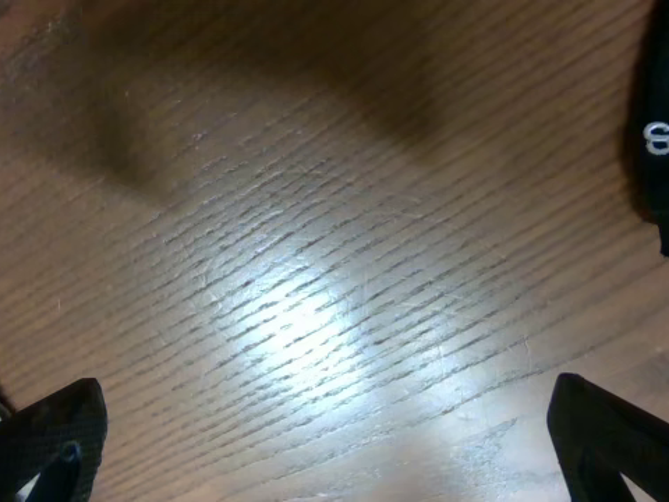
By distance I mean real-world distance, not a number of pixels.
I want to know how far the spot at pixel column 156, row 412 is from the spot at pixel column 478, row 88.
about 15.0 centimeters
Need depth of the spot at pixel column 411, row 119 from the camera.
about 12.6 centimeters
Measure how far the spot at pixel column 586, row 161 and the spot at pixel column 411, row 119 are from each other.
about 5.4 centimeters
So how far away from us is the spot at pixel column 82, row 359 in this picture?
about 15.0 centimeters
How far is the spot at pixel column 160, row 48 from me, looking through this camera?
about 11.5 centimeters
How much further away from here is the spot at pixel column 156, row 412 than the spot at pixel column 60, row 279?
about 2.2 centimeters
